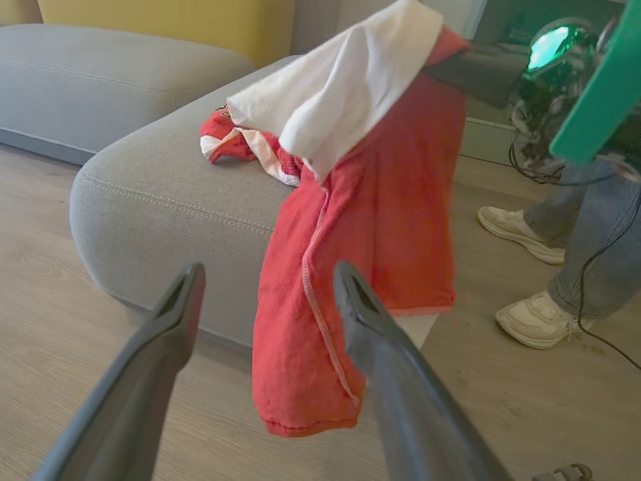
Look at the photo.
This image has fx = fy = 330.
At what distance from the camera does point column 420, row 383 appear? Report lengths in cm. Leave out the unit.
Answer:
6.8
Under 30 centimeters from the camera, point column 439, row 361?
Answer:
No
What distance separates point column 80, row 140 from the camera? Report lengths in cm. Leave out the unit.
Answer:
87.3
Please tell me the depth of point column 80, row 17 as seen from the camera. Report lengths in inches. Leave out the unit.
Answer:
47.6
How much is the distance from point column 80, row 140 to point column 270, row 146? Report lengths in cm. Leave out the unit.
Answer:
80.6
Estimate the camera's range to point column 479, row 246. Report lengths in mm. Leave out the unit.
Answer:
1054
